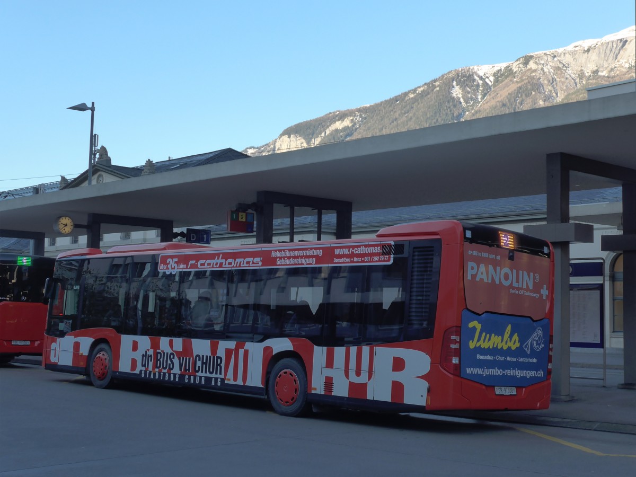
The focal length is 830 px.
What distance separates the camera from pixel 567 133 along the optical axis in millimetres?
13875

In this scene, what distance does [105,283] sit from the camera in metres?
17.6

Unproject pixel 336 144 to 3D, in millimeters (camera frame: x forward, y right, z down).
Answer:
(16625, 366, -1874)

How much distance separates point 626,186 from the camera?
17.8 metres

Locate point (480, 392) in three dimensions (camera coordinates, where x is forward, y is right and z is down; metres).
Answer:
(11.61, 2.27, 2.15)

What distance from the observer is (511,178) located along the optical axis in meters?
18.6

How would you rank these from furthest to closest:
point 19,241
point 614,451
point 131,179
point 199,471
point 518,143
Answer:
point 19,241
point 131,179
point 518,143
point 614,451
point 199,471

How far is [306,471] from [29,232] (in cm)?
2766

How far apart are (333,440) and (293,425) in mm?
1569

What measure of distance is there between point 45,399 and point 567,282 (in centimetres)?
961

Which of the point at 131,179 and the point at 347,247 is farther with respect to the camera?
the point at 131,179

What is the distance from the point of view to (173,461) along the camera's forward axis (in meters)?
8.68

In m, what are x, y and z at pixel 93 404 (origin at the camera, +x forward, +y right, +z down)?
(13.87, -3.76, 2.78)

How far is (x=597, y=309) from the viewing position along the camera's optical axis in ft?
62.4

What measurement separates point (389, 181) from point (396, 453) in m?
10.7

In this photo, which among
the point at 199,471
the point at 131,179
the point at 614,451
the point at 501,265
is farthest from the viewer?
the point at 131,179

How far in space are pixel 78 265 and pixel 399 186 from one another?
7.76 meters

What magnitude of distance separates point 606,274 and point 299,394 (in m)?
24.0

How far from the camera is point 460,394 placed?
1131 centimetres

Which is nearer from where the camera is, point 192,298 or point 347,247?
point 347,247

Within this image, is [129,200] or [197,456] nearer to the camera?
[197,456]

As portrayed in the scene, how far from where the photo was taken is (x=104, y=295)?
17.5m

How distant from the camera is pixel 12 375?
19.6 metres
